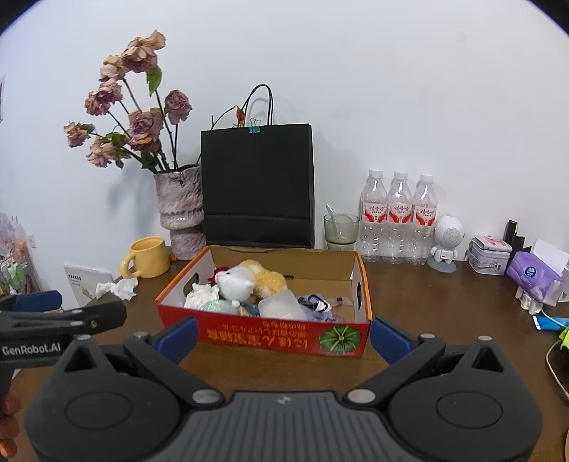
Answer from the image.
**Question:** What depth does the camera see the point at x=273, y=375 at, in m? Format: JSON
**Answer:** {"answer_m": 0.340}

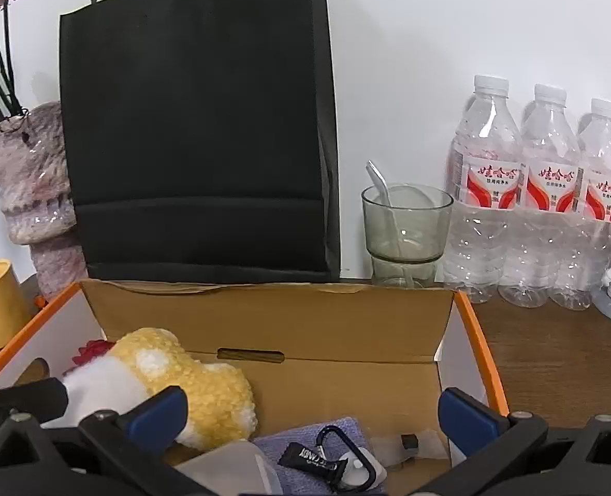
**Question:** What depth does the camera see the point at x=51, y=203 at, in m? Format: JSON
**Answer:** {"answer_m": 0.353}

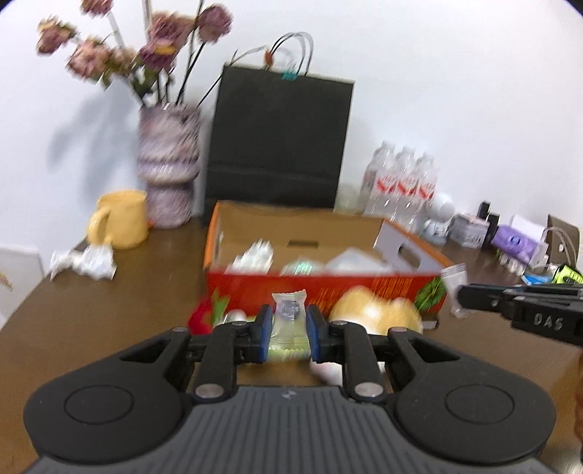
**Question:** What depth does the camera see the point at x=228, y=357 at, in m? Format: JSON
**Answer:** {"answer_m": 0.075}

